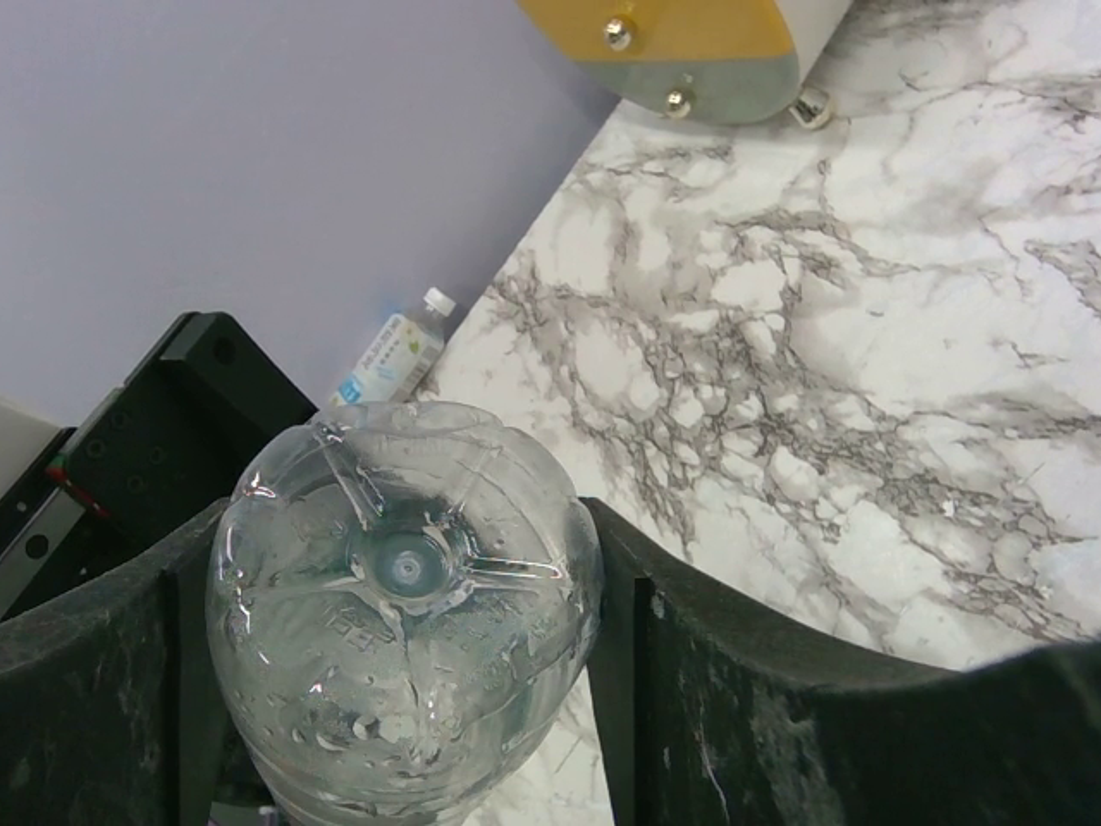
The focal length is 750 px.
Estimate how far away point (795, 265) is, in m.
0.50
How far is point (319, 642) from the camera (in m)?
0.11
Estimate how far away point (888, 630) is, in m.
0.38
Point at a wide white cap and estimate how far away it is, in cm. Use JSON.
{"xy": [436, 300], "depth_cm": 74.0}
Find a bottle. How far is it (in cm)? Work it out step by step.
Position in the image: (405, 589)
Endpoints: (207, 614), (597, 614)
Size in the image = 597 − 207 = 390 px
True size ≈ 6.0 cm
Distance = focal length × true size ÷ size in the image = 750 × 6.0 ÷ 390 = 11.5 cm
